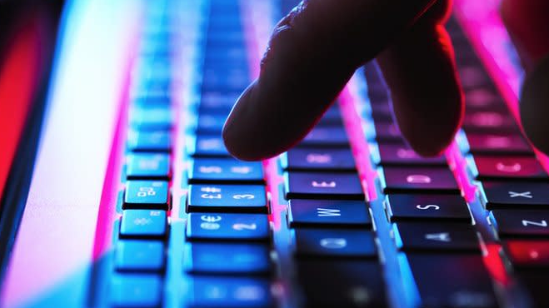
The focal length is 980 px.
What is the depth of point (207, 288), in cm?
15.7
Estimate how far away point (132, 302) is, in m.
0.156
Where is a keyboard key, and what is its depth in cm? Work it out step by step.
Pixel: (427, 208)
Opposite edges: (386, 206), (470, 210)
Size in the image = √((470 - 386)² + (210 - 206)²) = 84 px
True size ≈ 1.5 cm
Distance = focal length × true size / size in the image = 980 × 1.5 / 84 = 17.5 cm
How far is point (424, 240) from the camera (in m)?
0.167
